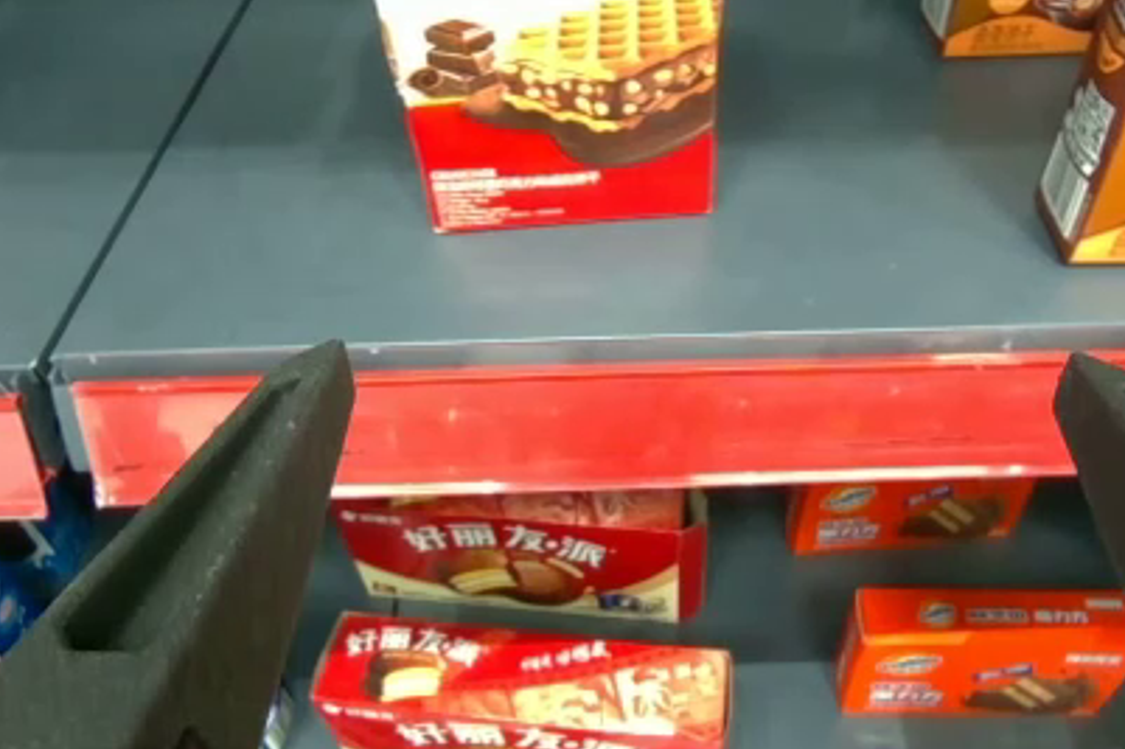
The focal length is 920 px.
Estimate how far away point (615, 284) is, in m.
0.291
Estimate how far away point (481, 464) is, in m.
0.282
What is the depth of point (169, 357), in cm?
27.2
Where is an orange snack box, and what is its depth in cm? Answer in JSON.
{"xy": [952, 652], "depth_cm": 55.8}
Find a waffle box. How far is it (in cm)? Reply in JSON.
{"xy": [523, 713], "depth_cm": 50.1}
